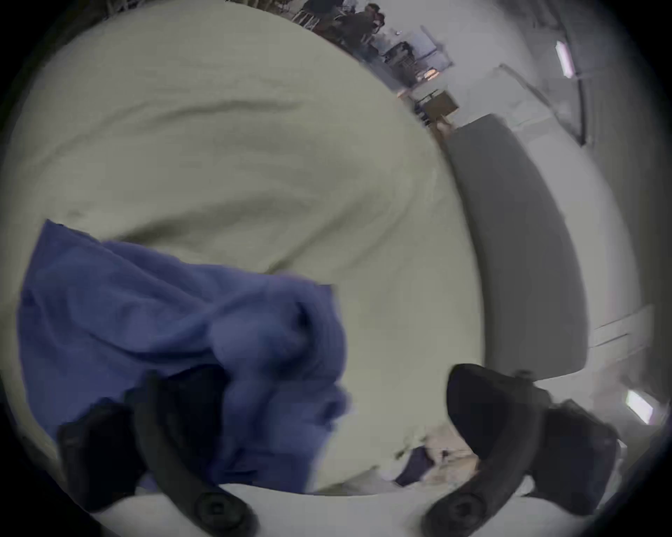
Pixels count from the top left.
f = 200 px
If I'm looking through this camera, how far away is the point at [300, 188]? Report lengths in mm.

218

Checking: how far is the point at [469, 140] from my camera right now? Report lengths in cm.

87.9

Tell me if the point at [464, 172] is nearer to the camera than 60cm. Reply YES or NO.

NO

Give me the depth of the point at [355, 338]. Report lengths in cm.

23.3

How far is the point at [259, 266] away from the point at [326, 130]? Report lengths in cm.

25.9

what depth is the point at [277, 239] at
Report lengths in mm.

187

